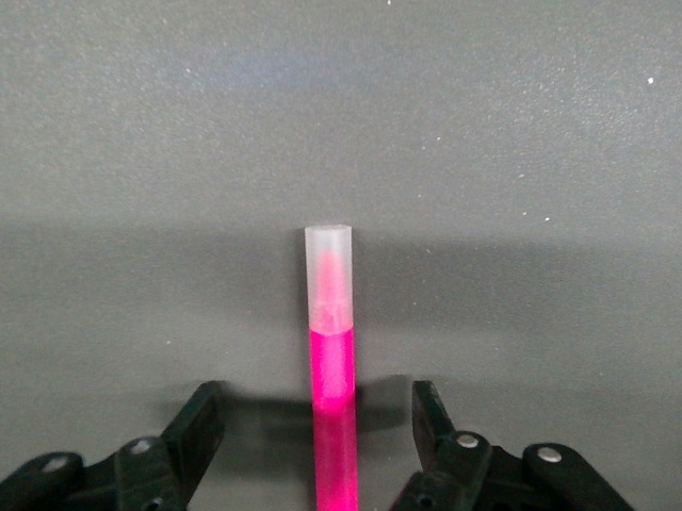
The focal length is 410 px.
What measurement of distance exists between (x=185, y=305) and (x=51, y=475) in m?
0.062

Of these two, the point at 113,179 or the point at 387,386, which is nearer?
the point at 113,179

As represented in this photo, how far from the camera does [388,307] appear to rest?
0.153 m

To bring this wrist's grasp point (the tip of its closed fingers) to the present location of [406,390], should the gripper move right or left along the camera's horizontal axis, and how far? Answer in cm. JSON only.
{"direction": "right", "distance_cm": 3.5}

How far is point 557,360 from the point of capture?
16.3 cm

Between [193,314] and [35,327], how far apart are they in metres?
0.055

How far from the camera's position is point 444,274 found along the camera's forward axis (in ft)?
0.501

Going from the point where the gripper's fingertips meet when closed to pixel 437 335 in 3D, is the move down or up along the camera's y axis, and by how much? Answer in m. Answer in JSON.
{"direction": "up", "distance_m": 0.033}

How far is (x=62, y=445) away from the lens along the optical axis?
154mm

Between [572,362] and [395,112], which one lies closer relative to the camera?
[395,112]

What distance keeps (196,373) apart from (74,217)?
0.069 meters

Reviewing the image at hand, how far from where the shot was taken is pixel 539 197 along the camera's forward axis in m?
0.150

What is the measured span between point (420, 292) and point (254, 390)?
0.073 meters

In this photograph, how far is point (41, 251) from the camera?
0.459 ft

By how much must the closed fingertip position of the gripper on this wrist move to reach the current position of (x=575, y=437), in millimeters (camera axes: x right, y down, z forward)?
(107, 12, 6)

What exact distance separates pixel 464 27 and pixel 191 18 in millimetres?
89

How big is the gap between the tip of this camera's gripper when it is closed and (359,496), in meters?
0.038

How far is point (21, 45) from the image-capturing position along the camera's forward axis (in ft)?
0.420

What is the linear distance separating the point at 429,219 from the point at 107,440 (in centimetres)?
14.6

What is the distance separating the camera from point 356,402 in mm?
160

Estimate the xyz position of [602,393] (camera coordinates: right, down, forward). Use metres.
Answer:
(0.106, 0.055, 0.168)

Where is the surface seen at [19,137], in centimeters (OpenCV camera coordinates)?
(-10.5, -4.0, 13.3)

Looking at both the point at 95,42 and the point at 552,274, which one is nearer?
the point at 95,42

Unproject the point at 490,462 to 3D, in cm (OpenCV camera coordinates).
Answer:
(3.8, 5.2, 10.6)

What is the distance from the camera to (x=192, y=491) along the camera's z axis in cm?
12.5
